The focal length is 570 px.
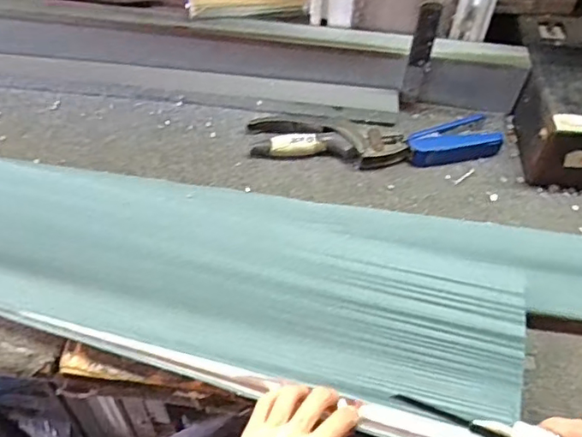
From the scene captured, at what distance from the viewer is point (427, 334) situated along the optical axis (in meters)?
0.478

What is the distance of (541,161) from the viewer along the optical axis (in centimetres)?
61.9

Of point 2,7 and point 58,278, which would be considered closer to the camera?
point 58,278

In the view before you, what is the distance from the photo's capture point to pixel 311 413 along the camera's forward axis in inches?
16.29

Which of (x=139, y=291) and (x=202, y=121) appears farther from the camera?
(x=202, y=121)

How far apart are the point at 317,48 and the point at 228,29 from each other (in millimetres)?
109

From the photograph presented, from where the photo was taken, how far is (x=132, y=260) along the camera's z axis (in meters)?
0.509

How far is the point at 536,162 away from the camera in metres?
0.627

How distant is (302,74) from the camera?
707 millimetres

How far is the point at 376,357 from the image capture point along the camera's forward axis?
0.468m

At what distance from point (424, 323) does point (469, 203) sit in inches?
7.57

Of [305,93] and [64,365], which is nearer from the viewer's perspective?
[64,365]

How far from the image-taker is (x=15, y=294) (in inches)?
19.66

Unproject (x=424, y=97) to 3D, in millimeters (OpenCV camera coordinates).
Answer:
(164, -149, 700)

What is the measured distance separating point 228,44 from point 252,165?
0.169m

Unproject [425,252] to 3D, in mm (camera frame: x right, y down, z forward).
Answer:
(125, 31, 527)

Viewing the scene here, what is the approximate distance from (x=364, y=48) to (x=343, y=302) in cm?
33.3

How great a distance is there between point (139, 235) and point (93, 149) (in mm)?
170

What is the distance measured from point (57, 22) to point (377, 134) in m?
0.418

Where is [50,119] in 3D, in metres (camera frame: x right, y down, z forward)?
(-0.281, -0.115, 0.666)

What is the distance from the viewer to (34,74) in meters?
0.712
